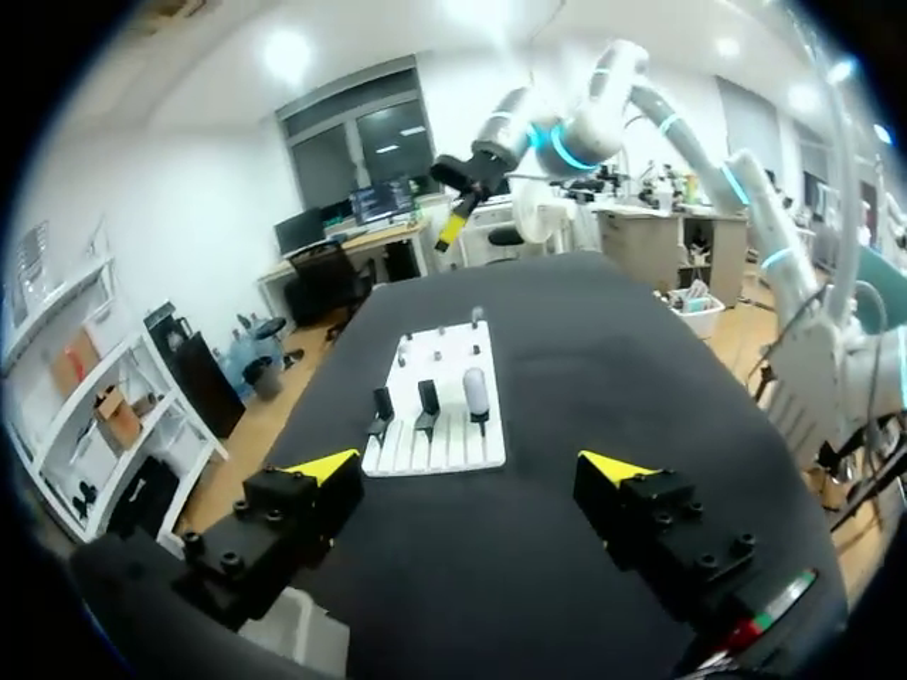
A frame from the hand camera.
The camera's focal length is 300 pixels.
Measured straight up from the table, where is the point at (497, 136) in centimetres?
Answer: 32.1
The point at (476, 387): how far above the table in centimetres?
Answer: 5.7
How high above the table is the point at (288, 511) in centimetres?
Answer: 19.5
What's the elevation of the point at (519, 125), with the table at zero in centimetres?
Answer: 33.8
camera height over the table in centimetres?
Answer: 25.1
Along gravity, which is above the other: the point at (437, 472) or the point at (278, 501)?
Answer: point at (278, 501)
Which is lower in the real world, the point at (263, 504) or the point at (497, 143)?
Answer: point at (263, 504)
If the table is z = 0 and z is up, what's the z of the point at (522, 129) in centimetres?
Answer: 33.1
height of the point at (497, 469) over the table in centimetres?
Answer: 0.0
